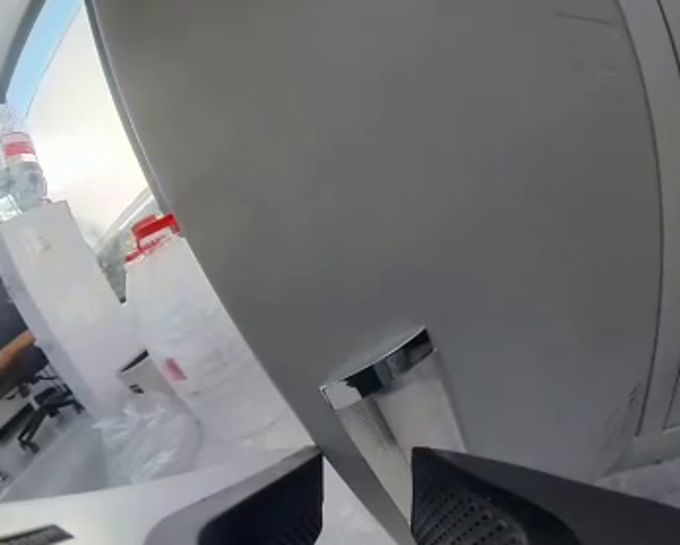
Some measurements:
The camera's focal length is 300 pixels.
**Question:** What's the camera depth reading for the point at (329, 508)? No need to be exact.
**Answer:** 39cm

**Question:** Let me know how far beyond the point at (183, 264) the point at (103, 321) sits along the viewing direction. No need to be exact.
**Answer:** 32cm

**Question:** Relative to the camera, is the point at (116, 268) farther off than the point at (179, 309)? Yes or no?
**Answer:** Yes

**Question:** Estimate the camera's range to the point at (128, 435). No need to be exact.
**Answer:** 62cm

